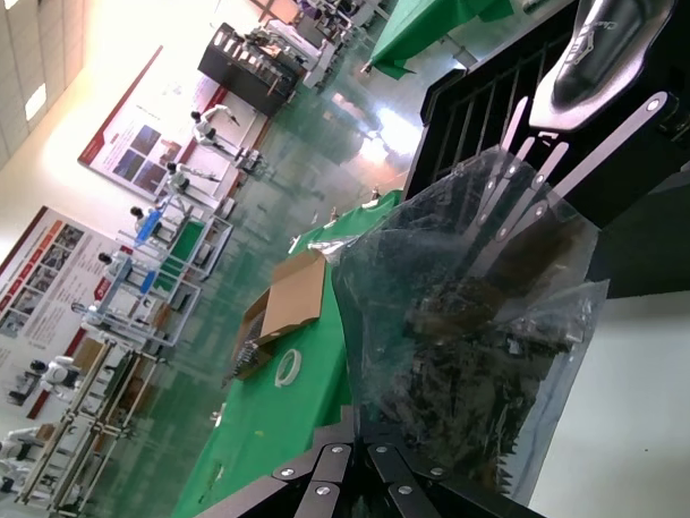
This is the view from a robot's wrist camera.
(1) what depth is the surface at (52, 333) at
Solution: About 656cm.
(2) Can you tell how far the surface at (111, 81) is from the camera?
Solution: Estimated at 715cm.
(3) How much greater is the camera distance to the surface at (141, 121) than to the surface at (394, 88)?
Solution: It's 326cm deeper.
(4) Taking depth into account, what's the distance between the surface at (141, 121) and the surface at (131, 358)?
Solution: 387cm or so.
